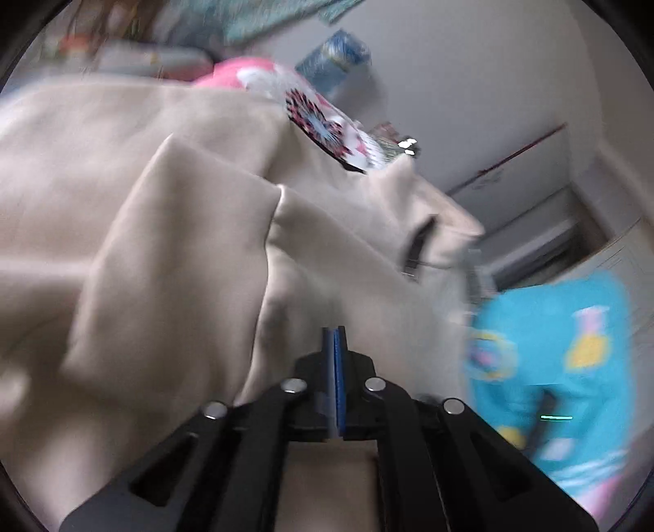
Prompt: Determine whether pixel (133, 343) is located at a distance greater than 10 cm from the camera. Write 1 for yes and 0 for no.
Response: 0

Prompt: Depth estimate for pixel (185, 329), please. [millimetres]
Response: It's roughly 82 mm from the lens.

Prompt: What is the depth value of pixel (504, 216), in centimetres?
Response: It's about 191.1 cm away.

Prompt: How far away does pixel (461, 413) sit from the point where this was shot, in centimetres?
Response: That's 6.0 cm.

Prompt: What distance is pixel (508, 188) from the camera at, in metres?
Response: It's about 1.653 m away.

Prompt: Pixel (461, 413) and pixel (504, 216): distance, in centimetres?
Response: Approximately 254.2 cm.

